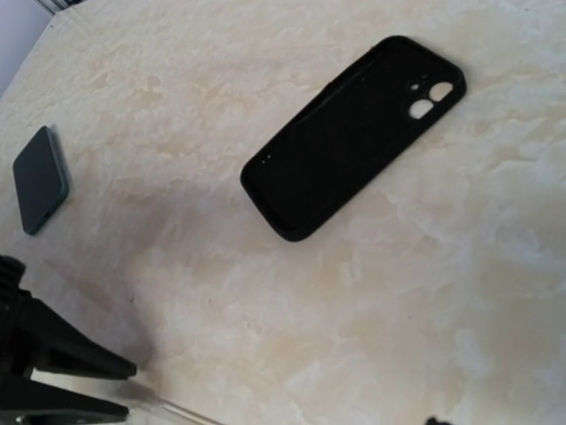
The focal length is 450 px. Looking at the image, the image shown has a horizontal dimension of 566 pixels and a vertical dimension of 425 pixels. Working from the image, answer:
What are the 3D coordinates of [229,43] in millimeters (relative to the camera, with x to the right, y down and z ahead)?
(-46, -158, 405)

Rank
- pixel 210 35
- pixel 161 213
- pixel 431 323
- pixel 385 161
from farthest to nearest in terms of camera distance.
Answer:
pixel 210 35 > pixel 161 213 > pixel 385 161 > pixel 431 323

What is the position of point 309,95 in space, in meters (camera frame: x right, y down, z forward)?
(0.023, -0.086, 0.324)

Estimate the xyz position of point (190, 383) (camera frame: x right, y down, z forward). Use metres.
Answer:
(-0.055, 0.106, 0.269)

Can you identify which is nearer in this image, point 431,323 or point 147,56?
point 431,323

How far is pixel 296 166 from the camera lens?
0.296m

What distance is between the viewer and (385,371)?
0.709 feet

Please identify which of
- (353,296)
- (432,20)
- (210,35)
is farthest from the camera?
(210,35)

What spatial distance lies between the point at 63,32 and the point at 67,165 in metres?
0.355

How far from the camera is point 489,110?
0.811ft

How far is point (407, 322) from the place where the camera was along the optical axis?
221 mm

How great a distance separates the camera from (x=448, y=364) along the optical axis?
0.202 metres

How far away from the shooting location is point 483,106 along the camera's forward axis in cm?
25.0

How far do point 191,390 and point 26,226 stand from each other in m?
0.293

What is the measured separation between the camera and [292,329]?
0.824 ft

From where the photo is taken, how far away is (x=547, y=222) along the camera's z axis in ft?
0.674

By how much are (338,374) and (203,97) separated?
264 millimetres

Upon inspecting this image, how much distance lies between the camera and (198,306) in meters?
0.291

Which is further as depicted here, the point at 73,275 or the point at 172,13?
the point at 172,13

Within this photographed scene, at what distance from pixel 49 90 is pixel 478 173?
22.94 inches

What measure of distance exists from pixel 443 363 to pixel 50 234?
1.249 ft

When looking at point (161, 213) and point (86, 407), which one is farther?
point (161, 213)

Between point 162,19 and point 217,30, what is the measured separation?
0.116 meters
